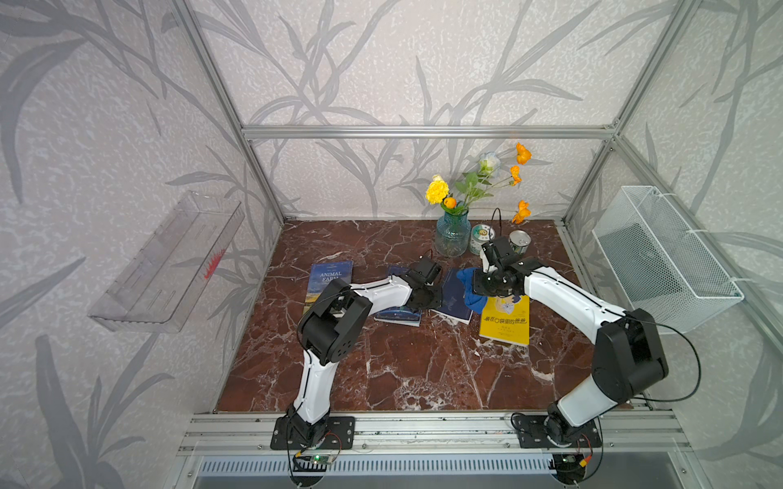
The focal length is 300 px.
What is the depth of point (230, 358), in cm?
92.3
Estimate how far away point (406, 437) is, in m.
0.749
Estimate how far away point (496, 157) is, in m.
1.033
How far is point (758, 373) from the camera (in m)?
0.594
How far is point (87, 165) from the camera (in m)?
0.528
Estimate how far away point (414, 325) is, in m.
0.933
